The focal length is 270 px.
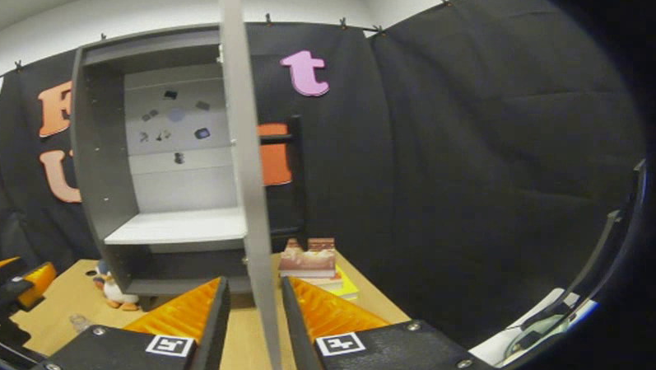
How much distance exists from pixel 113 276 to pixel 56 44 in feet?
4.35

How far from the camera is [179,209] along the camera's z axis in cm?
84.0

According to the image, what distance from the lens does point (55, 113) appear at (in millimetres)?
581

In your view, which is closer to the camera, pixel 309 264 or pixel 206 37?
pixel 206 37

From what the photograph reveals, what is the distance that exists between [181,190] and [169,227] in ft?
0.71

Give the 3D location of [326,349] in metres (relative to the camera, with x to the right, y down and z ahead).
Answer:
(0.004, 0.061, 0.072)

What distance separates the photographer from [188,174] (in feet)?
2.73

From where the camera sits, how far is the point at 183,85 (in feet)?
2.47

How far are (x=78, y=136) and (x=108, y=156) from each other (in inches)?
6.36

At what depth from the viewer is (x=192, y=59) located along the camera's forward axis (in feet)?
2.20

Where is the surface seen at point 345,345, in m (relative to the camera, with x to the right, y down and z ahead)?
(0.010, 0.061, 0.074)

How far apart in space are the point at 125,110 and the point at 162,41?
0.34 m

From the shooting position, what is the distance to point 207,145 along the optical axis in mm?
842

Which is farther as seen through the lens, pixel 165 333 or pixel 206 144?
pixel 206 144

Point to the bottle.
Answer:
(80, 323)

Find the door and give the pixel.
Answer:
(244, 148)

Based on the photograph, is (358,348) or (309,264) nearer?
(358,348)

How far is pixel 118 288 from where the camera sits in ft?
1.94

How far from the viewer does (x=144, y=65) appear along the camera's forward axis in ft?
1.93
